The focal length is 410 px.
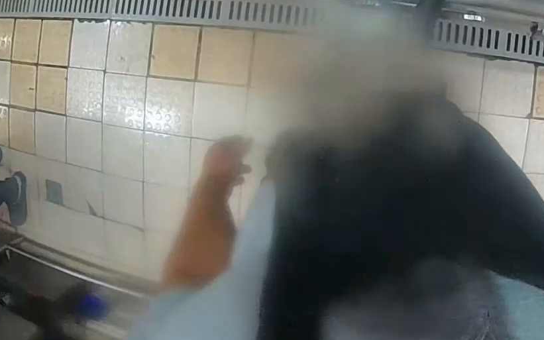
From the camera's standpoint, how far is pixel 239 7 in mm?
1337

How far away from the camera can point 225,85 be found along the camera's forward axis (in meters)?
1.422

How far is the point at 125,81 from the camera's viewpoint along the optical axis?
1.495m

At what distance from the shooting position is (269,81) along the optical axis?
4.480 feet

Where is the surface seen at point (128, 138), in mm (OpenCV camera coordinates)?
(-573, -104, 1554)

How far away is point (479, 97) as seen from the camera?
1.227 meters

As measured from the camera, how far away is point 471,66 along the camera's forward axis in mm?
1209

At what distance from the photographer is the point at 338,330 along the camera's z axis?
0.188 m

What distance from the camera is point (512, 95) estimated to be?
3.951ft

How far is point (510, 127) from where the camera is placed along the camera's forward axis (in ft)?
3.996
